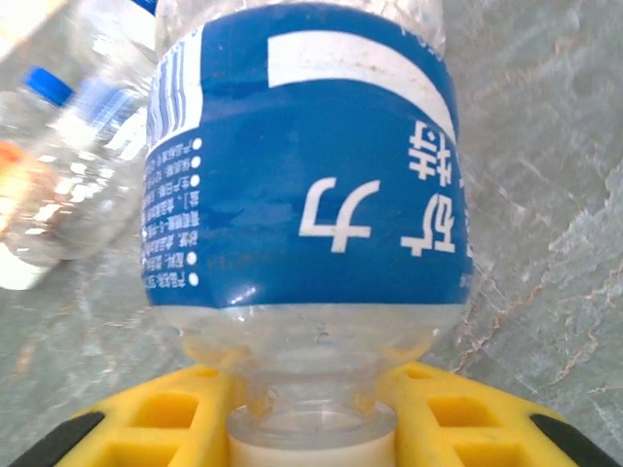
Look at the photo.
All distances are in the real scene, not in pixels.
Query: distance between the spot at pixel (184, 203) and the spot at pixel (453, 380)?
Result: They're about 6.1 cm apart.
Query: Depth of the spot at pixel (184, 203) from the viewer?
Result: Looks like 6.2 cm.
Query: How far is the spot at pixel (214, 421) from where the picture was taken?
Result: Maybe 6.2 cm.
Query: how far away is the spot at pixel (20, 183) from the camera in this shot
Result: Its depth is about 21.2 cm.
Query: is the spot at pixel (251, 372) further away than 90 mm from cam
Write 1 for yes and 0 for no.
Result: 0
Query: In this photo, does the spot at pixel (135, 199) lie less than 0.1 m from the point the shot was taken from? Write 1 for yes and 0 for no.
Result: 0
